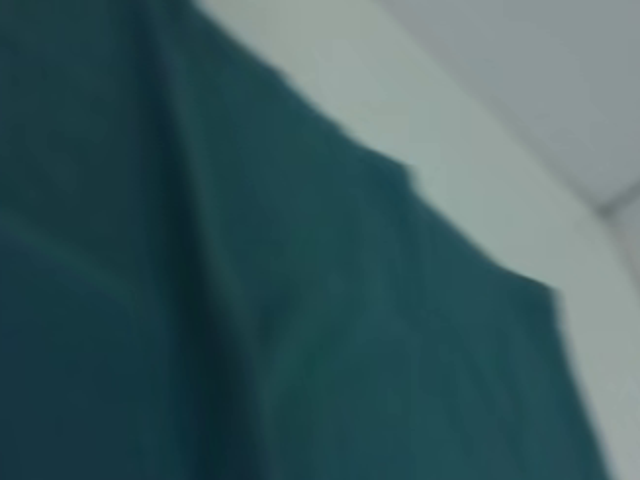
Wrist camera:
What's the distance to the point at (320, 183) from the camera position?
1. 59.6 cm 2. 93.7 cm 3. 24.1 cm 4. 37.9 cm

1

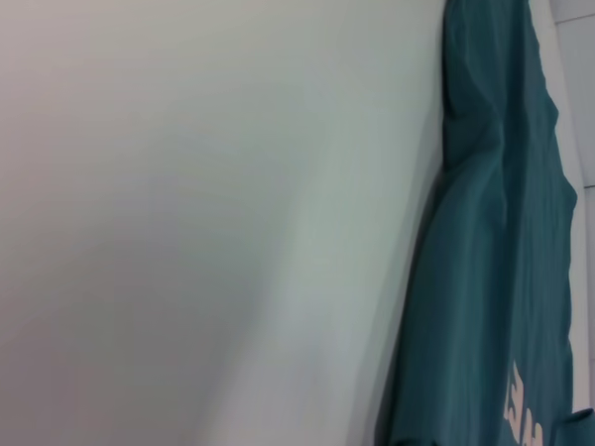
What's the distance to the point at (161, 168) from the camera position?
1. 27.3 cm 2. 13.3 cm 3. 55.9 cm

2

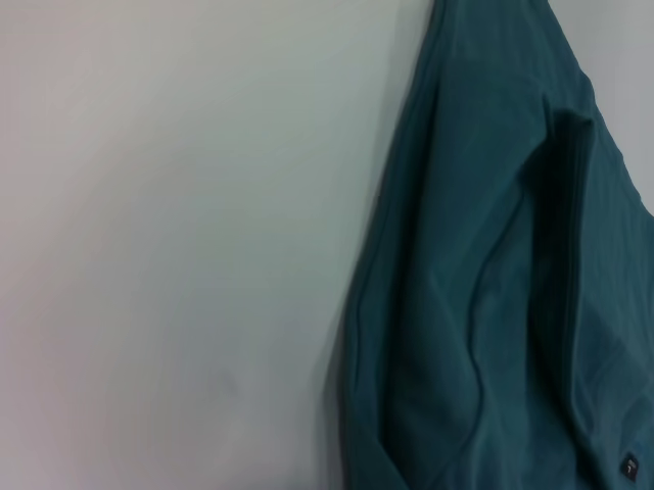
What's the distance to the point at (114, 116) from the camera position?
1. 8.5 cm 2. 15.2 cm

2

